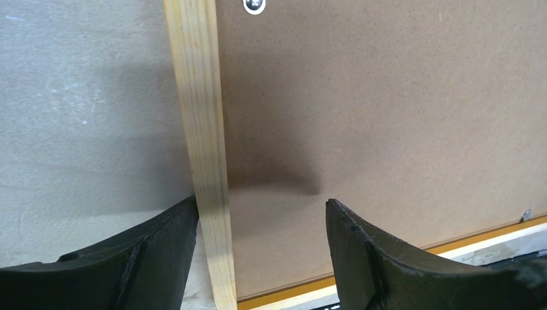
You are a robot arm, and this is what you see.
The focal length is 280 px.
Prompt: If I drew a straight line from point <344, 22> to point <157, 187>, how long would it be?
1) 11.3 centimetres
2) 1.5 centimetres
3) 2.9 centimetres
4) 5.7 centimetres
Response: 1

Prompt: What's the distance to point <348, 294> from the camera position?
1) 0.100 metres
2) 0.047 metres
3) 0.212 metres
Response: 1

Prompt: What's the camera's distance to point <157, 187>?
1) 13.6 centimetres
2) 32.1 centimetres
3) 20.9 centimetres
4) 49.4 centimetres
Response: 1

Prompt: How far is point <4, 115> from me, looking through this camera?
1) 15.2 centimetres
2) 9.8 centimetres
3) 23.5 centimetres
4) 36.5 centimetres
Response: 2

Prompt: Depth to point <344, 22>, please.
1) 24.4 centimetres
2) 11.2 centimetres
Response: 2

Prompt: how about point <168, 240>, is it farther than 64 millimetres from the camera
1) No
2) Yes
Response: 2

